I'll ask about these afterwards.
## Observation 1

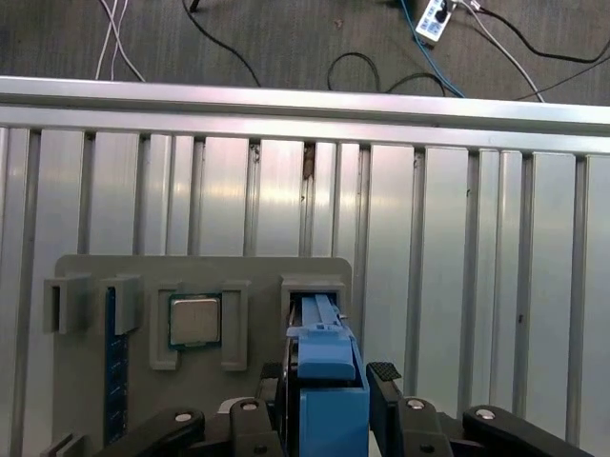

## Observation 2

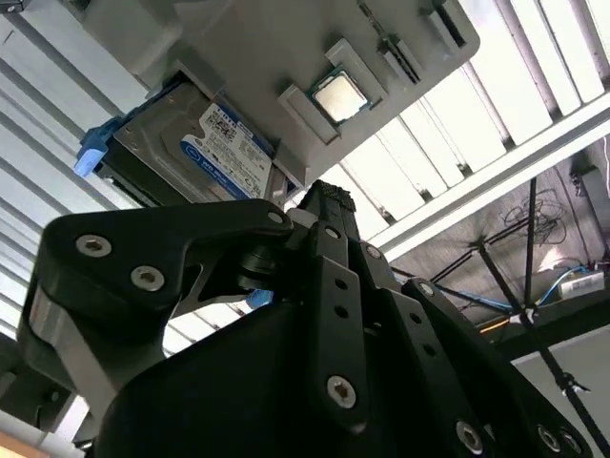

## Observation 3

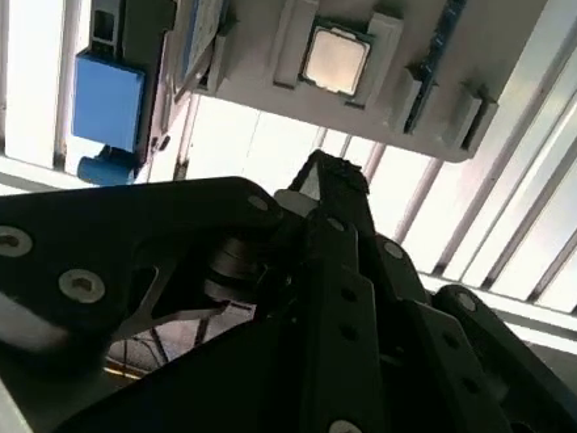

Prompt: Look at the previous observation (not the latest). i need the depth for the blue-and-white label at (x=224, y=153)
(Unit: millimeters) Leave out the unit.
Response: 231

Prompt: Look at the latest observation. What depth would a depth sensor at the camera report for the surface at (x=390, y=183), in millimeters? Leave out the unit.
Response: 350

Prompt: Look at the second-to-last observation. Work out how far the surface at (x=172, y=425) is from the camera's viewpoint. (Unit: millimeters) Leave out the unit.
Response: 53

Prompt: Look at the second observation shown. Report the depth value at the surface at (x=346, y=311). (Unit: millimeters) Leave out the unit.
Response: 85

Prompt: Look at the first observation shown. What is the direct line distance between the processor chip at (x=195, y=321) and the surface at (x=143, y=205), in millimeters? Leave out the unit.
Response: 94

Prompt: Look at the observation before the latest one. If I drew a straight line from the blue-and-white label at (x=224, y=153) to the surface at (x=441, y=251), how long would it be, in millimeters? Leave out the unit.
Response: 1301

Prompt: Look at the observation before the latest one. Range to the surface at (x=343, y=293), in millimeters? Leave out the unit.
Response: 90

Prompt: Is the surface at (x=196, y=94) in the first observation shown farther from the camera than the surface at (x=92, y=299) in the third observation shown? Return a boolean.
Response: true

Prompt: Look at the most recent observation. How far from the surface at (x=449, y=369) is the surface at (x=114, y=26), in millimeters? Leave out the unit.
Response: 130

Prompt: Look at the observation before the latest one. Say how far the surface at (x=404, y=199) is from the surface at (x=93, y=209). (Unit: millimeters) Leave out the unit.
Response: 303

